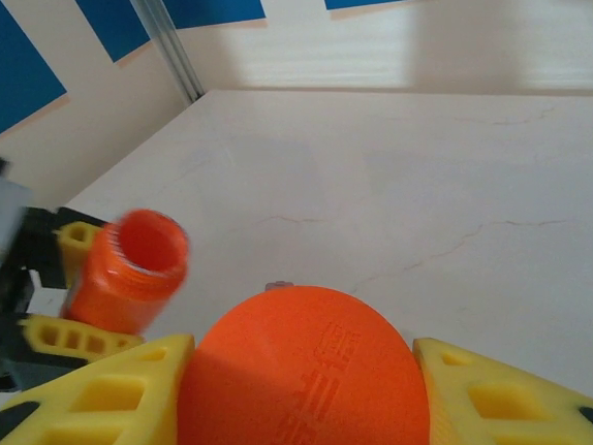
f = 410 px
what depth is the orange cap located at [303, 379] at 3.1 inches
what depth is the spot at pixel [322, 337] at 3.3 inches
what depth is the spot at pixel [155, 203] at 23.5 inches
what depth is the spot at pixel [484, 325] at 12.3 inches
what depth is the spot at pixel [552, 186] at 15.4 inches
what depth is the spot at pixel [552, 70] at 19.3 inches
